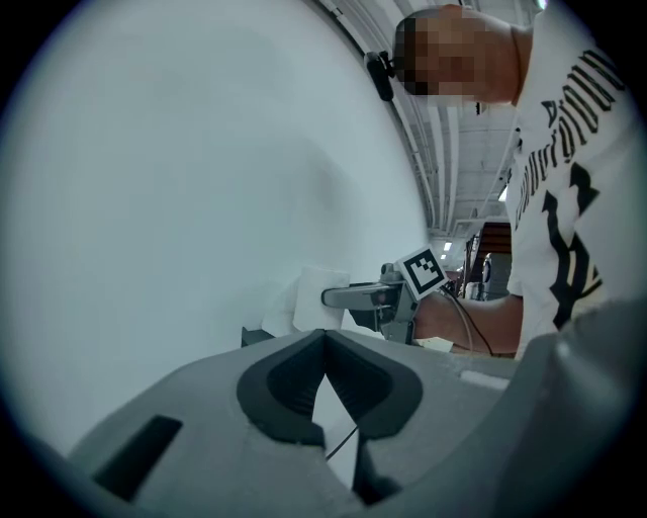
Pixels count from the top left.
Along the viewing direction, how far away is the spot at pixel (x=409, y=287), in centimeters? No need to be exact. approx. 20 centimeters
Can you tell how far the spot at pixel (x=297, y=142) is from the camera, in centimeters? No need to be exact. approx. 30 centimeters
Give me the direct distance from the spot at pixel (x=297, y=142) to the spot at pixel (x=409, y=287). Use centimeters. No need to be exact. approx. 37 centimeters
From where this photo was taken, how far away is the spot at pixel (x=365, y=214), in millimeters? approx. 579 millimeters
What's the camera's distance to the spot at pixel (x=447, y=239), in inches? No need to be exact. approx. 153 inches
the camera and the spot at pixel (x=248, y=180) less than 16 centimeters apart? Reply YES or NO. NO
